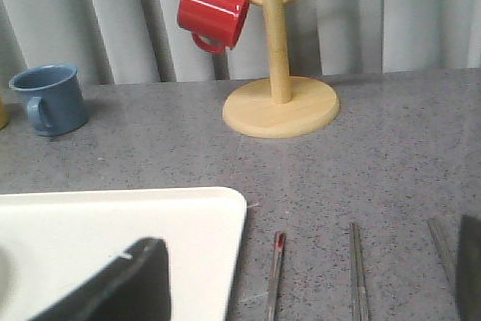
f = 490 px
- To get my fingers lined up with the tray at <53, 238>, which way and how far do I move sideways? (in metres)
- Should be 0.230 metres to the left.
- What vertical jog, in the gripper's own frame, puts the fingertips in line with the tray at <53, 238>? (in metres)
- You'd move 0.170 metres down.
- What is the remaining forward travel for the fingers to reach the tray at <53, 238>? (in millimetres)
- 280 millimetres.
